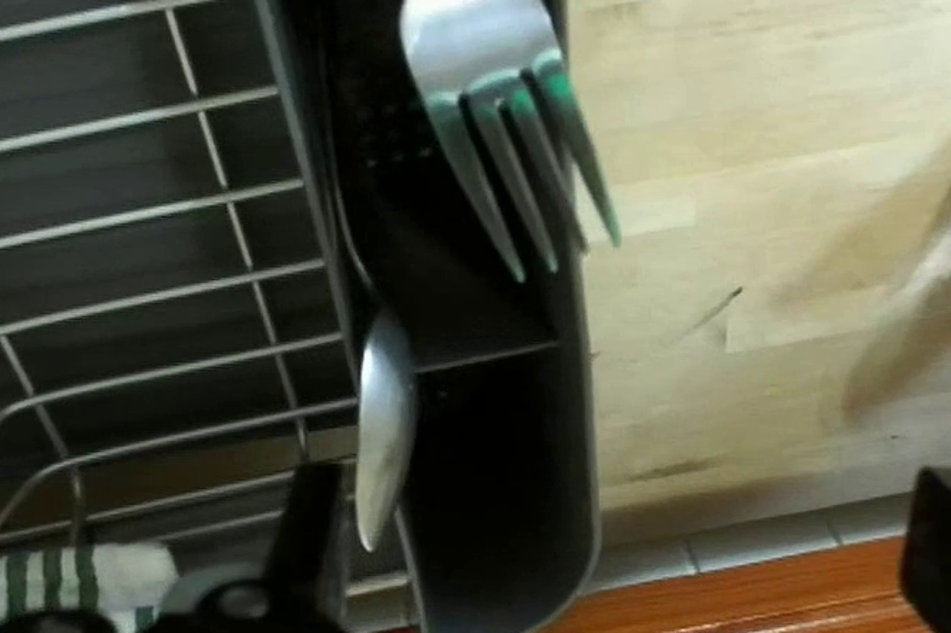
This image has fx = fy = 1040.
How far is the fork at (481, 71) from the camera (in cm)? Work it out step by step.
Physical size ≈ 2.7 cm
Edge pixels: (420, 94), (559, 42)
Size in pixels = √((559 - 420)² + (94 - 42)²) = 148 px
Distance from the camera = focal length × physical size / size in pixels = 1040 × 2.7 / 148 = 19.0 cm
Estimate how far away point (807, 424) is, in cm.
49.5
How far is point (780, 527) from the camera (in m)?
0.535
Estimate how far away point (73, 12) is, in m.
0.288
